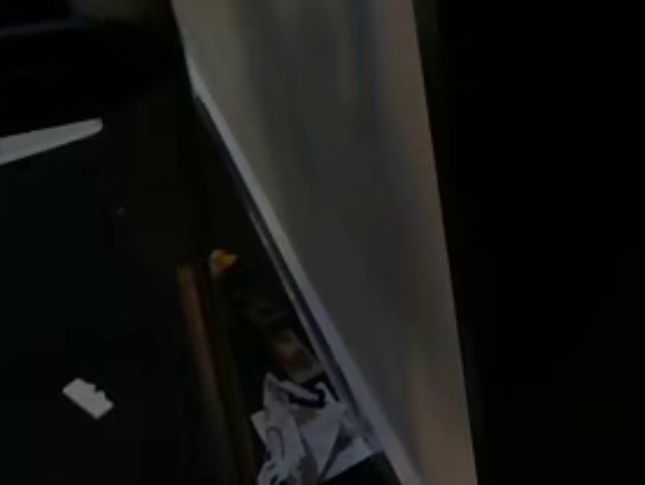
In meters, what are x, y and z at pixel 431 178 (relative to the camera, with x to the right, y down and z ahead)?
(0.054, -0.030, 0.467)

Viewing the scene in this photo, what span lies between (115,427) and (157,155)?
85.1 centimetres

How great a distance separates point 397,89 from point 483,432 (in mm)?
208

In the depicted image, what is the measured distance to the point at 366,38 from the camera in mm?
502

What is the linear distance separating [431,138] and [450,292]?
0.093 meters

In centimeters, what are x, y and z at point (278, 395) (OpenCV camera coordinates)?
(-4.8, 17.2, 104.5)

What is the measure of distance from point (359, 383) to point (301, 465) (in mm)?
104

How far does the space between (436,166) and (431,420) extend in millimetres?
279

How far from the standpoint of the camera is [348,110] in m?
0.599

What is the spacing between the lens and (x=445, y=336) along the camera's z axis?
538mm

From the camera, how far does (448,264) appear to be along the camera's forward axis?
0.488m

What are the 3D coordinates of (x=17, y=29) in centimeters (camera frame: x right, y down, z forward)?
(-8.6, -5.9, 28.3)

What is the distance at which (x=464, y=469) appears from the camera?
0.611 meters

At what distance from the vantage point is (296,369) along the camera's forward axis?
1101 mm

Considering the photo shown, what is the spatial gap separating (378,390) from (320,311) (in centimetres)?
20.2

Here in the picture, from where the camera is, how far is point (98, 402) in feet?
3.800

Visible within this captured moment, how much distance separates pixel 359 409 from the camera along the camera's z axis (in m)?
0.990

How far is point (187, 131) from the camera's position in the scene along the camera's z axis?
1.087 feet
